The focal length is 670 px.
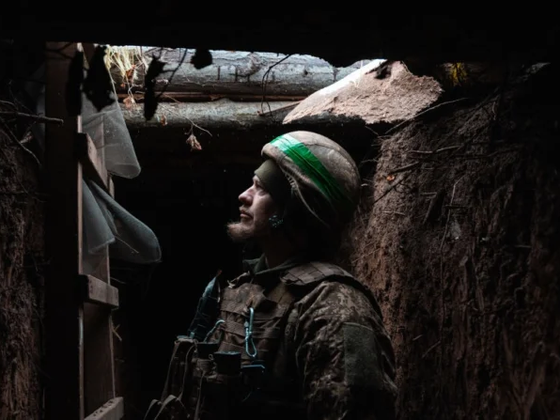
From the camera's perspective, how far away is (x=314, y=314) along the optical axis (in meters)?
2.47

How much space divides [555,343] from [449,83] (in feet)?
4.28

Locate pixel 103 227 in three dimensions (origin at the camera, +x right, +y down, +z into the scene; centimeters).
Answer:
(-73, 7, 274)

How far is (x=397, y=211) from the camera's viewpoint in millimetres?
3023

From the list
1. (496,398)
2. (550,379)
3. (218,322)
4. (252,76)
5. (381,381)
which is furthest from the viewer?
(252,76)

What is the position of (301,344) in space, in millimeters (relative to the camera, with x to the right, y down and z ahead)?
(78, 495, 2456)

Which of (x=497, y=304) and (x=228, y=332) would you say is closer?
(x=497, y=304)

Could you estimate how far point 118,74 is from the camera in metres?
3.50

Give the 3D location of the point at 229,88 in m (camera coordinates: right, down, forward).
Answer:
(-0.28, -0.68, 3.75)

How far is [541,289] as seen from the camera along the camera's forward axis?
5.38 ft

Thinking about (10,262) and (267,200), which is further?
(267,200)

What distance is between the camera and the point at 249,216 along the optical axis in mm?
2977

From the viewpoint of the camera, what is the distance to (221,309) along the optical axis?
292 centimetres

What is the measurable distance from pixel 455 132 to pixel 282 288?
92cm

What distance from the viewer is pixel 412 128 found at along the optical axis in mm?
3039

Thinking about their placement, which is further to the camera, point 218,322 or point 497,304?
point 218,322

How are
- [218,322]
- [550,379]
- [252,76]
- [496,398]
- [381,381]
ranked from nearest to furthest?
[550,379] < [496,398] < [381,381] < [218,322] < [252,76]

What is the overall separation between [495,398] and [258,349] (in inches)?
37.3

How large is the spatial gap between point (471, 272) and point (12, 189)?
4.82 feet

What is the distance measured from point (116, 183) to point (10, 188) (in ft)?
10.0

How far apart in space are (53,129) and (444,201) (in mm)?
1481

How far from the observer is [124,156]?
321 centimetres

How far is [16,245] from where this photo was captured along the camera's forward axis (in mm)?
2088
